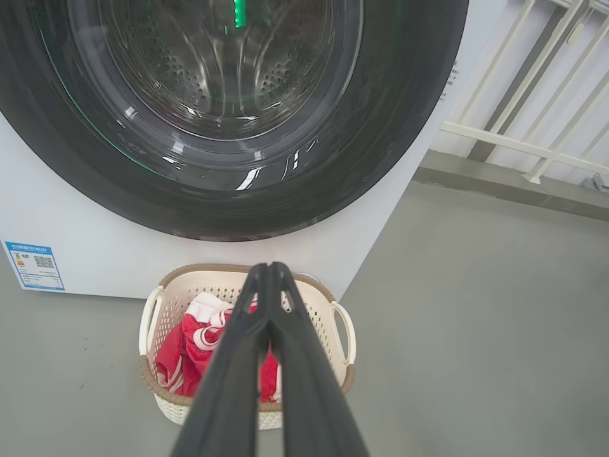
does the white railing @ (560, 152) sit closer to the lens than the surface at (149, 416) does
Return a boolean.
False
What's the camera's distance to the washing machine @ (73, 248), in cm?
About 43.6 centimeters
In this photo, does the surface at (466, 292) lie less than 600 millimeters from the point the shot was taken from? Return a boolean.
False
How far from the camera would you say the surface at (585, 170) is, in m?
About 1.612 meters
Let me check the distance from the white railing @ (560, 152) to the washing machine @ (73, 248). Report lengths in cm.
About 189.7 centimeters
